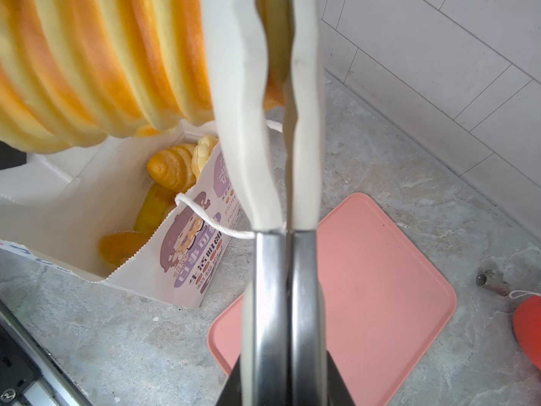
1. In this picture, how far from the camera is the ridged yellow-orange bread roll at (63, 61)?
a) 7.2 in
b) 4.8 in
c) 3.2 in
c) 3.2 in
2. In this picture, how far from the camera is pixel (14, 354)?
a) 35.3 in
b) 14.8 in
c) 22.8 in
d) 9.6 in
b) 14.8 in
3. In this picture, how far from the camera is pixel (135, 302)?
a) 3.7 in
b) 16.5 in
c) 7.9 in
b) 16.5 in
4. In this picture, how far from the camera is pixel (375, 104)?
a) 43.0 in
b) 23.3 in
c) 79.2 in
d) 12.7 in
b) 23.3 in
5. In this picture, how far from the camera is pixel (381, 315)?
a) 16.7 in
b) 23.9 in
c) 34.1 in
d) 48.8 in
a) 16.7 in
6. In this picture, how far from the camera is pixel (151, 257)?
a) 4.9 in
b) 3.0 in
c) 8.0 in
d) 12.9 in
c) 8.0 in
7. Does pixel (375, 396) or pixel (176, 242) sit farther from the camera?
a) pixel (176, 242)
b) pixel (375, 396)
b) pixel (375, 396)
